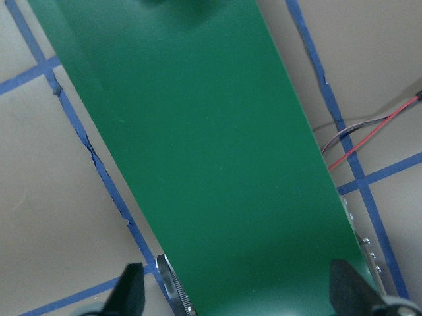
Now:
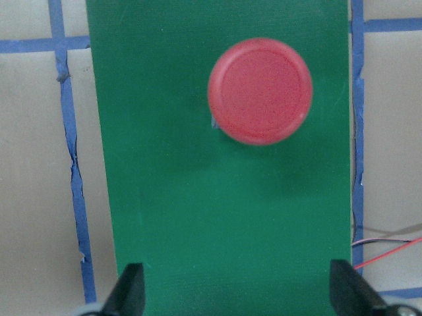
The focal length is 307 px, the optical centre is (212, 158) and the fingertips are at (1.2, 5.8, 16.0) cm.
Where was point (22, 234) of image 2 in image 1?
[77, 219]
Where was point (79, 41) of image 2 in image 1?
[57, 58]
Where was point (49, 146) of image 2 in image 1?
[69, 147]
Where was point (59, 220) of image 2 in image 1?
[99, 200]
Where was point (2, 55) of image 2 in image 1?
[9, 92]
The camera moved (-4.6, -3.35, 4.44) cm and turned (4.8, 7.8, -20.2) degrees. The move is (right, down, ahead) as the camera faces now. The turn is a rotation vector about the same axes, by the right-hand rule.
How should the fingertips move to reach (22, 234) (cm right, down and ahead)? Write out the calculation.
In image 1: (77, 219)
Lens distortion: small
Without the rotation = (77, 219) rotated by (-4.8, -7.8, 20.2) degrees = (3, 188)
Parallax in y = 188 - 234 = -46 px
Pixels from centre = 188 - 158 = 30 px
Depth = (focal length · move down - pixels from centre · move ahead) / parallax = (307 · (-3.35) - 30 · 4.44) / (-46) = (-1028.45 - 133.2) / (-46) = -1161.65 / (-46) = 25.3 cm
Right of the camera = (x - centre x) · depth / focal length = (22 - 212) · 25.3 / 307 = -15.7 cm
Down from the camera = (y - centre y) · depth / focal length = (234 - 158) · 25.3 / 307 = 6.3 cm
From the fingertips = (right, down, depth) - fingertips = (-15.7, 6.3, 25.3) - (1.2, 5.8, 16.0) = (-16.9, 0.5, 9.3) cm
Between the fingers? no
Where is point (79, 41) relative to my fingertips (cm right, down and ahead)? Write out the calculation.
In image 1: (57, 58)
Lens distortion: small
Without the rotation = (57, 58) rotated by (-4.8, -7.8, 20.2) degrees = (50, 23)
Parallax in x = 50 - 79 = -29 px
Pixels from centre = 50 - 212 = -162 px
Depth = (focal length · move right - pixels from centre · move ahead) / parallax = (307 · (-4.6) - (-162) · 4.44) / (-29) = (-1412.2 - (-719.28)) / (-29) = -692.92 / (-29) = 23.9 cm
Right of the camera = (x - centre x) · depth / focal length = (79 - 212) · 23.9 / 307 = -10.4 cm
Down from the camera = (y - centre y) · depth / focal length = (41 - 158) · 23.9 / 307 = -9.1 cm
From the fingertips = (right, down, depth) - fingertips = (-10.4, -9.1, 23.9) - (1.2, 5.8, 16.0) = (-11.6, -14.9, 7.9) cm
Between the fingers? no
